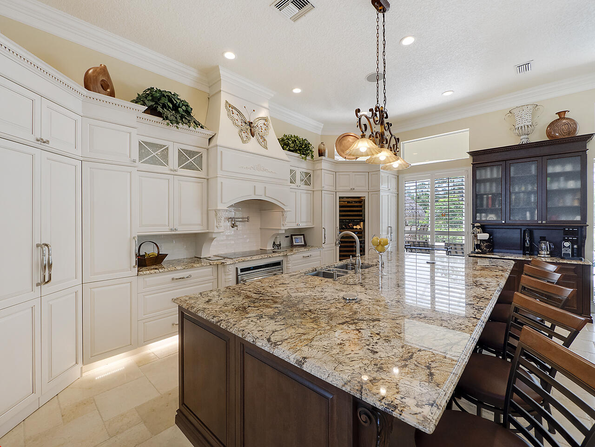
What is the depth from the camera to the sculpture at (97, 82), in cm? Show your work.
Opposite edges: (101, 64), (101, 94)
Actual span parallel to the image plane ≈ 30.7 cm
Apparent span = 94 − 64 = 30 px
Focal length ≈ 240 px
Distance from the camera = focal length × actual span / apparent span = 240 × 30.7 / 30 = 245.6 cm
